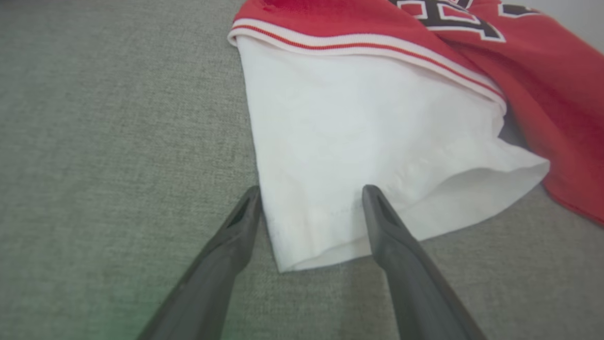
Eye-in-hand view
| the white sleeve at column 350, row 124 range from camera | 13 centimeters |
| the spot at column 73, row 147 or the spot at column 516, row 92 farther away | The spot at column 516, row 92 |
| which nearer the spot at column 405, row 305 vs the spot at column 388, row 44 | The spot at column 405, row 305 |
